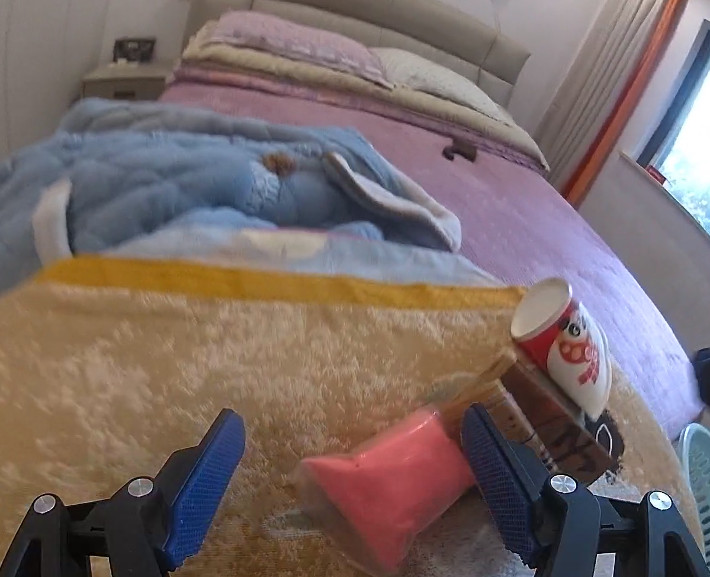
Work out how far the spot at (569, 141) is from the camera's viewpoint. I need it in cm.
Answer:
195.6 cm
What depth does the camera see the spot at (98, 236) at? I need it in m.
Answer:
0.277 m
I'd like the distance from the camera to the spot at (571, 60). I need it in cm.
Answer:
189.0 cm
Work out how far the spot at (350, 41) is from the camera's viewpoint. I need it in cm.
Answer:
126.6 cm
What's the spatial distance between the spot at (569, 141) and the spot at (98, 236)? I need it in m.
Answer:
2.531 m
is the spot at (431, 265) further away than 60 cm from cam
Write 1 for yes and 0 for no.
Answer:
0
